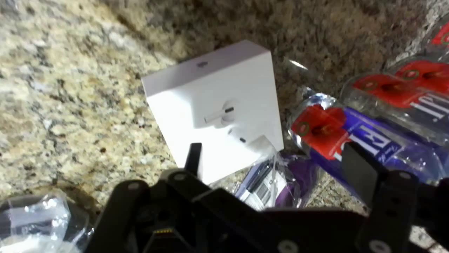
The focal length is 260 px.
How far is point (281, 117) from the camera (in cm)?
29.5
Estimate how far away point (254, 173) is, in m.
0.31
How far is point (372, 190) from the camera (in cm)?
12.9
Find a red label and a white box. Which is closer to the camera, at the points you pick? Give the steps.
Red label: at (428, 72), depth ≈ 27.3 cm
White box: at (211, 94), depth ≈ 19.7 cm
Compare the depths: 19.7 < 27.3
Closer to the camera: white box
